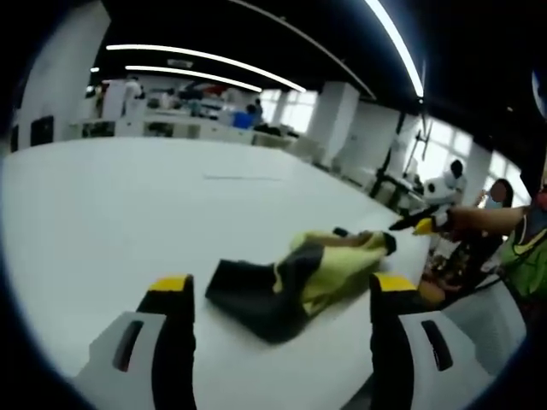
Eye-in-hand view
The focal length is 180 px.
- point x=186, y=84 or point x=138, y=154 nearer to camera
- point x=138, y=154
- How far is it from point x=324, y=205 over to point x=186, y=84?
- 647.1 cm
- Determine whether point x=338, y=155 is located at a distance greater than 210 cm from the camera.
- yes
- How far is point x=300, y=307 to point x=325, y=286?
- 4.1 cm
